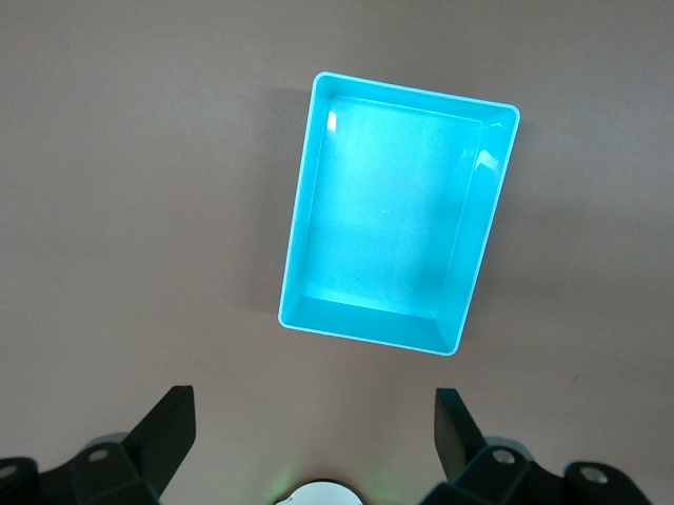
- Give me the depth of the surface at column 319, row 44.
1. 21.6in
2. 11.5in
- 1.
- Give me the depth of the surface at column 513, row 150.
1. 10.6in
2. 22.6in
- 2.
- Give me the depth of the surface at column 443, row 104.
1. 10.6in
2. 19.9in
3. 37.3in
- 2.
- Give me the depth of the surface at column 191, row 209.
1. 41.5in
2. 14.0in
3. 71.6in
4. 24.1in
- 4.
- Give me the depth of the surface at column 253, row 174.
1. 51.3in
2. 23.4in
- 2.
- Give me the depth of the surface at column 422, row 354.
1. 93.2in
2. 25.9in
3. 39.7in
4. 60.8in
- 2.
